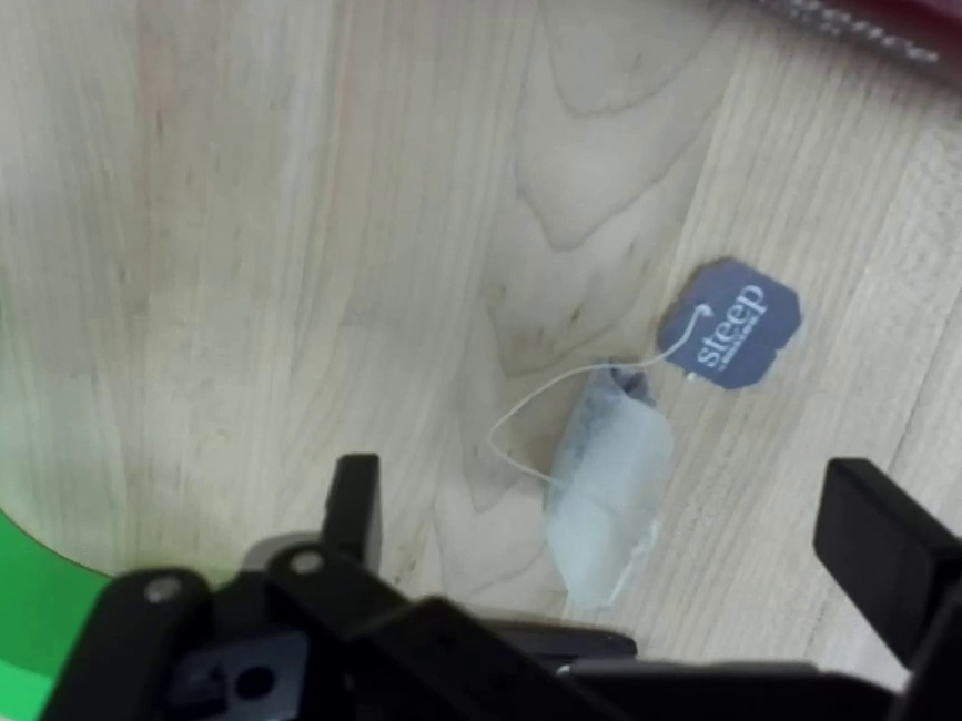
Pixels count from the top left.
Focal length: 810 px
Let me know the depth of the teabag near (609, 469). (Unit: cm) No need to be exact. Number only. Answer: 18
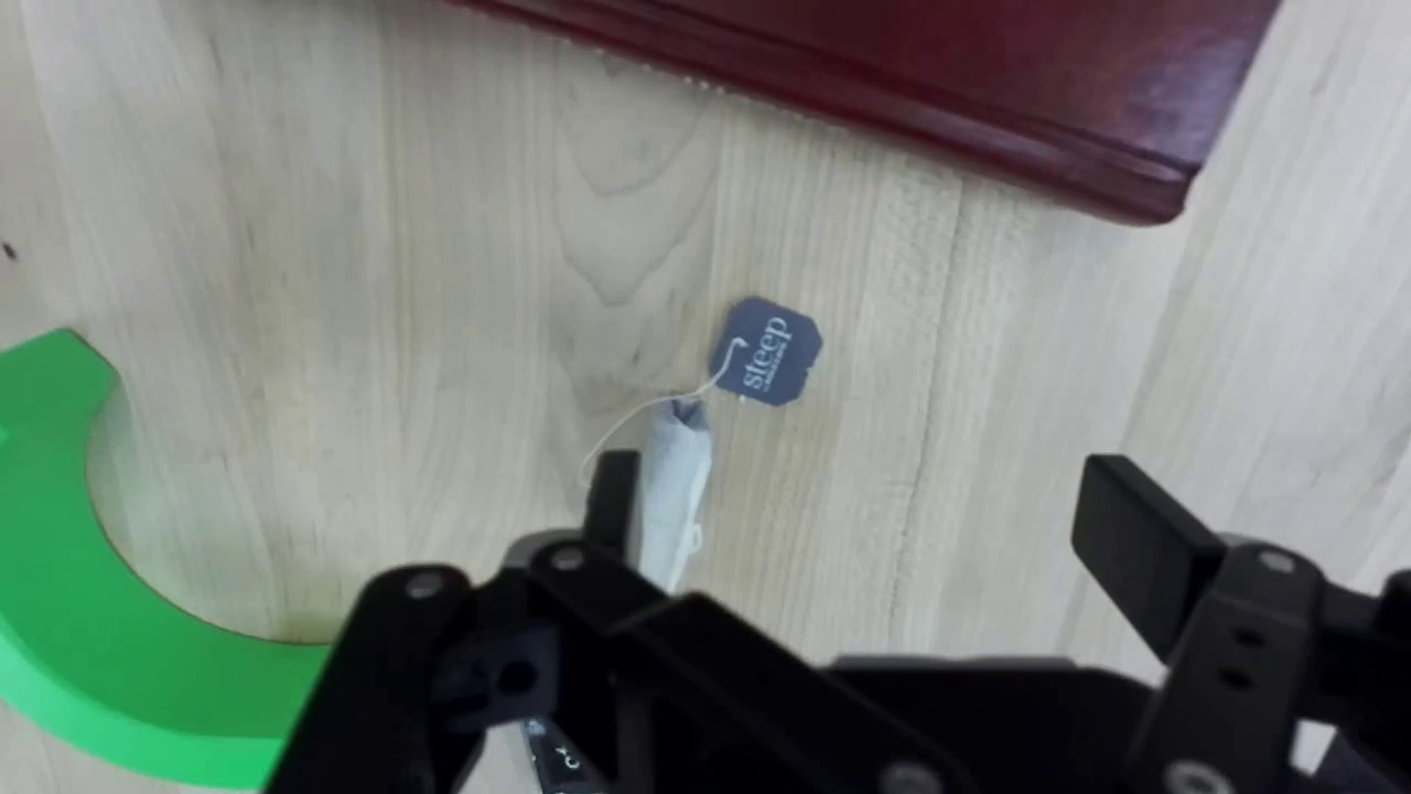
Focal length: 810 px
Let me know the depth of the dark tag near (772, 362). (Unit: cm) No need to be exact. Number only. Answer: 23
